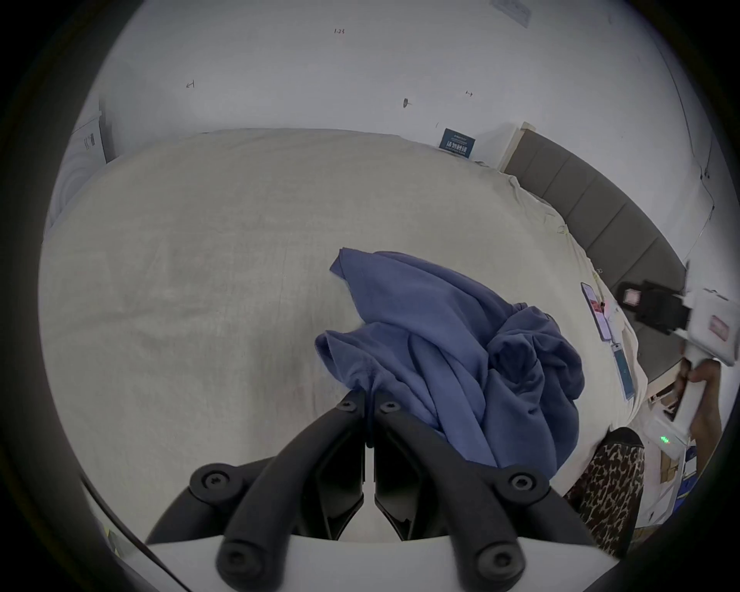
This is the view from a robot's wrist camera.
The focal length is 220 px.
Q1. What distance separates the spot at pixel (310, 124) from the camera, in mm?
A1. 729 millimetres

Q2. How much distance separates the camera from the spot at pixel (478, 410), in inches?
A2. 6.2 inches

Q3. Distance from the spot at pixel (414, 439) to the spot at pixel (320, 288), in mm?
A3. 186 millimetres

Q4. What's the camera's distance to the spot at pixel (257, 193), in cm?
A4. 30.6 centimetres

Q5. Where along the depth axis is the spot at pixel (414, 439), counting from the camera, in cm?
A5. 6.5 centimetres

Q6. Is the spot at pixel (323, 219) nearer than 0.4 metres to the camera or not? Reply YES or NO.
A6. YES

